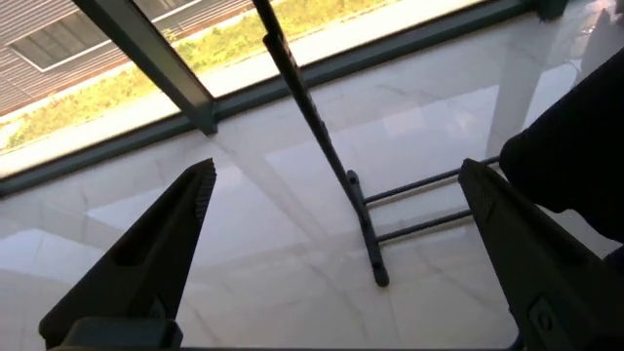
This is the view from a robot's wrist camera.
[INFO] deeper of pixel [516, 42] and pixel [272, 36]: pixel [516, 42]
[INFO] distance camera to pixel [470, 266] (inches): 31.4
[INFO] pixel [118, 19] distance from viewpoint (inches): 34.8
